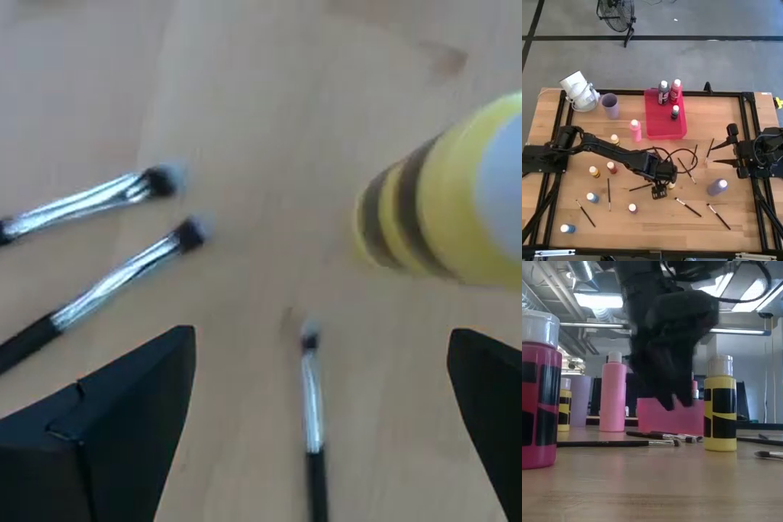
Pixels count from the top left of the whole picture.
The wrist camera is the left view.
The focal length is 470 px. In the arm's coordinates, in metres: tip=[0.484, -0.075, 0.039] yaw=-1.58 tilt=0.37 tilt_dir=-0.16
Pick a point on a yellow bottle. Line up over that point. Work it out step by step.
Yellow bottle: pixel (490, 218)
Where the gripper would land: (302, 328)
Offset right in the picture ~ 0.022 m
Offset up in the picture ~ 0.025 m
Picture right, in the arm's axes = (cos(yaw), sin(yaw)) = (cos(-1.58), sin(-1.58)) = (-0.009, -1.000)
Picture up, in the arm's axes = (-sin(yaw), cos(yaw)) = (1.000, -0.009)
Move = offset right * picture right + offset up * picture up = 0.022 * (-0.009, -1.000) + 0.025 * (1.000, -0.009) = (0.025, -0.022) m
Goal = tip + move = (0.484, -0.075) + (0.025, -0.022) = (0.509, -0.097) m
Length of the move = sqrt(0.025**2 + (-0.022)**2) = 0.033 m
Lined up already (within 0.02 m)? 0.033 >= 0.02, so no
